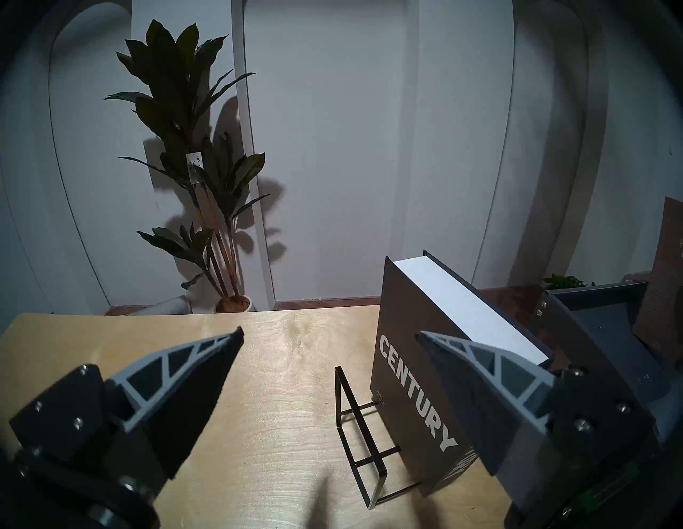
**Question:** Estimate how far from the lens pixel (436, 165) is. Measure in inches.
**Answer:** 49.4 inches or so.

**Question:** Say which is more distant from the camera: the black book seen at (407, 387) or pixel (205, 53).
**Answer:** That would be pixel (205, 53).

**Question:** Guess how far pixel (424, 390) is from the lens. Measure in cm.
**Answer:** Its depth is about 22.5 centimetres.

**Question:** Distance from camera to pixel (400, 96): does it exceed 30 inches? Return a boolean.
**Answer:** true

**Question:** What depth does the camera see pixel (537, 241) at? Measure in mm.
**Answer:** Roughly 1723 millimetres from the viewpoint.

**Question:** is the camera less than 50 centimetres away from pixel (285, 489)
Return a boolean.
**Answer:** true

